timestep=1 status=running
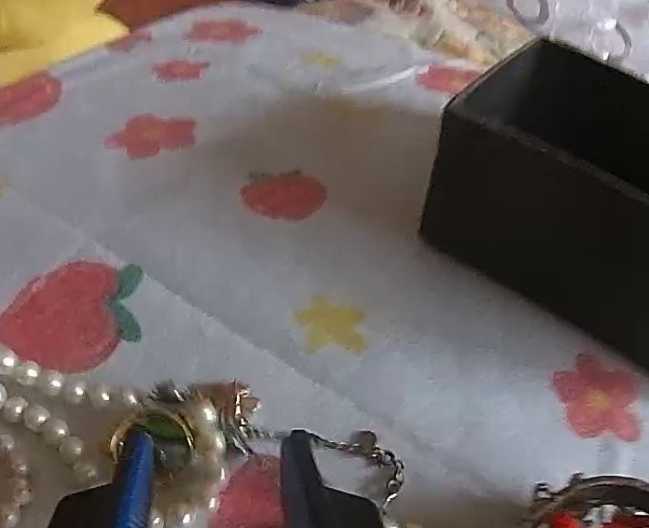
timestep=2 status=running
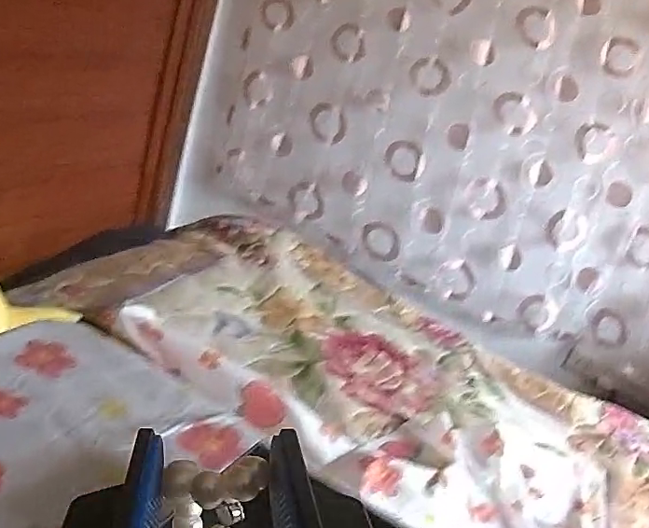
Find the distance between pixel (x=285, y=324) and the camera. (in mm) The camera is separated from pixel (x=285, y=324) by 1195 millimeters.
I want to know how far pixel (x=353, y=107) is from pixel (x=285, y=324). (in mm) In the real scene, pixel (x=353, y=107) and pixel (x=285, y=324) are separated by 1179 millimeters, point to point.
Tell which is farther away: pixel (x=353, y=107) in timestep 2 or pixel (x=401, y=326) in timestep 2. Depth comparison of pixel (x=353, y=107) in timestep 2 and pixel (x=401, y=326) in timestep 2: the farther is pixel (x=353, y=107) in timestep 2.
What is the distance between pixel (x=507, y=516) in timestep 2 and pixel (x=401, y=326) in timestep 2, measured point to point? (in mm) Going straight from pixel (x=507, y=516) in timestep 2 to pixel (x=401, y=326) in timestep 2 covers 607 millimeters.
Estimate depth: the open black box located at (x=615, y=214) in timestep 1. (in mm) The distance from the camera to the open black box located at (x=615, y=214) in timestep 1 is 159 millimeters.
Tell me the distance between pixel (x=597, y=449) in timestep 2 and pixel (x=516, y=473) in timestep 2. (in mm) The real-world distance between pixel (x=597, y=449) in timestep 2 and pixel (x=516, y=473) in timestep 2 is approximately 301 millimeters.
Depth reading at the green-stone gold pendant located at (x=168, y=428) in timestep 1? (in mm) Along the camera's viewing axis, the green-stone gold pendant located at (x=168, y=428) in timestep 1 is 139 millimeters out.
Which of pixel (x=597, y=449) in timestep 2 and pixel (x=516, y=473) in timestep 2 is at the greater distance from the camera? Of pixel (x=597, y=449) in timestep 2 and pixel (x=516, y=473) in timestep 2, the more remote from the camera is pixel (x=597, y=449) in timestep 2.
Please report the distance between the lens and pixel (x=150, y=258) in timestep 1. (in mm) Looking through the camera, pixel (x=150, y=258) in timestep 1 is about 198 millimeters away.
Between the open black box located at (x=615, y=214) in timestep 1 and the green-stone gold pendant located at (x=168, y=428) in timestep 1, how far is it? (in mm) From the green-stone gold pendant located at (x=168, y=428) in timestep 1 to the open black box located at (x=615, y=214) in timestep 1 it is 143 millimeters.
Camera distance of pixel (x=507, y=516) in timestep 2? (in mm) The distance from the camera to pixel (x=507, y=516) in timestep 2 is 844 millimeters.
